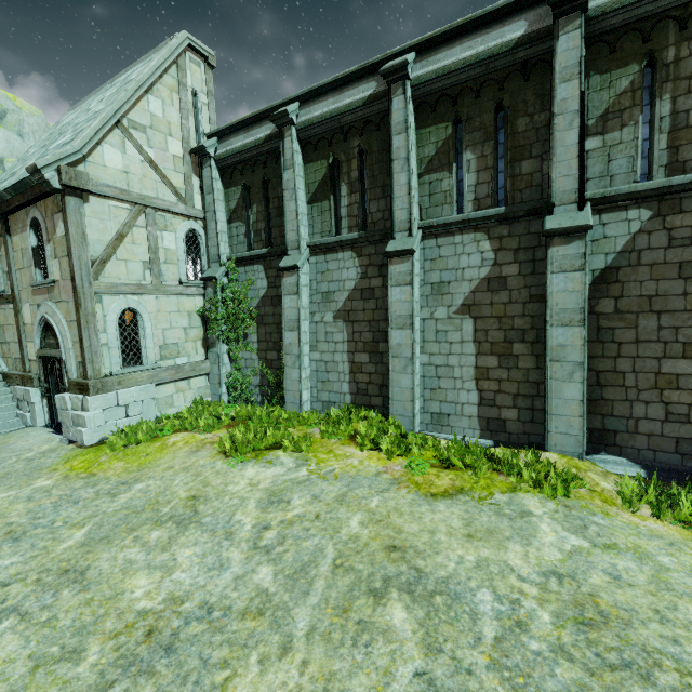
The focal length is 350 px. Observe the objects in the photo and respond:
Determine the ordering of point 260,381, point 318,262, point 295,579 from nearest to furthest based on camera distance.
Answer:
point 295,579 → point 318,262 → point 260,381

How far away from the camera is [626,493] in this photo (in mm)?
6156

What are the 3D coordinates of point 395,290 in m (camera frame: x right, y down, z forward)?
(1.32, -1.49, 9.25)

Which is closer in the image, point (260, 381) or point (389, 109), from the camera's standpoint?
point (389, 109)

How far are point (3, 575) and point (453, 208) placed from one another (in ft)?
36.4

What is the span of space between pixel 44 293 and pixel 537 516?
14006mm

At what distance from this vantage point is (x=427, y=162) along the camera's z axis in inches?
361

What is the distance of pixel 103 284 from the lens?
33.0ft

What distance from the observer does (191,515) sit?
6.27 m

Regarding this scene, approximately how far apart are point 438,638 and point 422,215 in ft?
29.1

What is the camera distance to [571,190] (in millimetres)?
7383

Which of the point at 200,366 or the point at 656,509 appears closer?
the point at 656,509

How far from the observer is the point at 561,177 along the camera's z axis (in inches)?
293

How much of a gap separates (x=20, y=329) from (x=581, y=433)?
16.8 metres

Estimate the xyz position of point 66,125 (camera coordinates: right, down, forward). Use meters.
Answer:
(-10.38, -8.17, 12.85)

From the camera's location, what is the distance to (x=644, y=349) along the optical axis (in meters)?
7.13

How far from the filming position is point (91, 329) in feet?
32.1

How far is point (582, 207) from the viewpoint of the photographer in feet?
24.0

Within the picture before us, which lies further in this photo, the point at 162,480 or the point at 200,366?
the point at 200,366

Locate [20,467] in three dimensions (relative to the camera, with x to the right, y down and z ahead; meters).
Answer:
(-8.28, 3.09, 8.79)

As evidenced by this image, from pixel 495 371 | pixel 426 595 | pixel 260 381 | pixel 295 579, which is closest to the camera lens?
pixel 426 595

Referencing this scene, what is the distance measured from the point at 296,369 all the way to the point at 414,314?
13.8 ft

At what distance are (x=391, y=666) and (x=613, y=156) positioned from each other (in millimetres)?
9603
